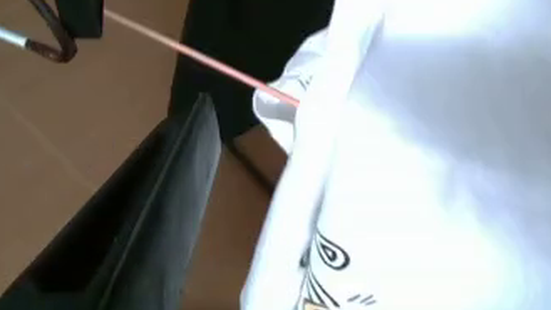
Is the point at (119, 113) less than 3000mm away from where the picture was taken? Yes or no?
Yes.
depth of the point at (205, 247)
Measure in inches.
56.1in.
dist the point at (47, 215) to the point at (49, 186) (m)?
0.079m.
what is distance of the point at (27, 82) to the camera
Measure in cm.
164.7cm.
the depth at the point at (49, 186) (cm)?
149.6cm.
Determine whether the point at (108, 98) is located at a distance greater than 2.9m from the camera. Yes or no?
No.
